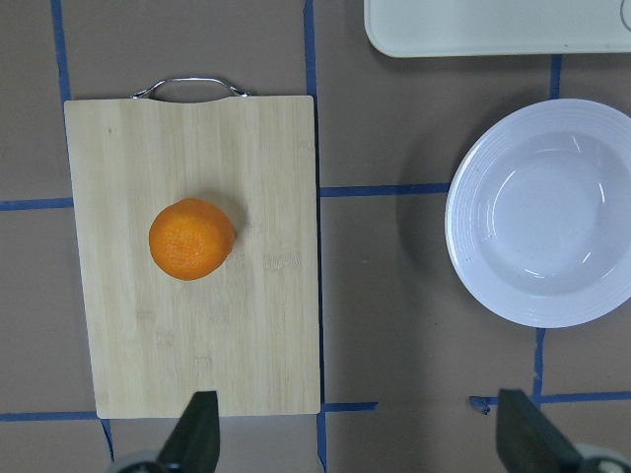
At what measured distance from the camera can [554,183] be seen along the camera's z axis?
1.518 ft

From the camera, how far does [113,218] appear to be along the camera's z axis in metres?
0.454

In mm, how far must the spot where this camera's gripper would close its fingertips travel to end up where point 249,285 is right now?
319

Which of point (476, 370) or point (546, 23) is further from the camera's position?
point (476, 370)

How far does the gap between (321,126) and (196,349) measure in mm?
263

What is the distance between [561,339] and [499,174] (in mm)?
200

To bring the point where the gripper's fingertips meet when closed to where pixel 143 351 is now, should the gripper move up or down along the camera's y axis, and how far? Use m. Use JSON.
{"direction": "down", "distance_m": 0.061}

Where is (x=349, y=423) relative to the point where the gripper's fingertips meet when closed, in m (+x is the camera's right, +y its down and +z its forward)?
(0.023, 0.149, 0.351)

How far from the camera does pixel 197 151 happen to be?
443mm

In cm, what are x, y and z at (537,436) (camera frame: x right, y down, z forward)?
(5.7, 5.1, 11.8)

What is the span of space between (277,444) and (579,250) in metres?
0.388

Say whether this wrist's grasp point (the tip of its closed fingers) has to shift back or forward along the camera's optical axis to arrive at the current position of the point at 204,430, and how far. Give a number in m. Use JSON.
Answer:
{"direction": "back", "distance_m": 0.029}

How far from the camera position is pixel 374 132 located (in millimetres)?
457

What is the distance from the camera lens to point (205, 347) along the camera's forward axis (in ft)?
1.569

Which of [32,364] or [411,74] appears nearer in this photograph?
[411,74]

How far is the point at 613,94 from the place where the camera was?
0.453 m

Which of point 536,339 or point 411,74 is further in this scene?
point 536,339

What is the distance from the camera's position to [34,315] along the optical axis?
1.592ft

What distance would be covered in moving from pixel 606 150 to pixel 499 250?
13.7 cm

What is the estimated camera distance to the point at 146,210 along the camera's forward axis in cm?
45.3

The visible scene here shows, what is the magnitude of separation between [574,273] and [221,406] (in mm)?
395

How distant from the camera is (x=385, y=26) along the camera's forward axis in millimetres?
435

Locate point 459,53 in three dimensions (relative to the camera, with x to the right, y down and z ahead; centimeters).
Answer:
(13.6, -17.7, 43.9)

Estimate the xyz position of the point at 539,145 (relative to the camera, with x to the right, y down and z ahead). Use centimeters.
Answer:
(21.4, -9.0, 44.1)

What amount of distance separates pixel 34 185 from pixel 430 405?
0.479 metres
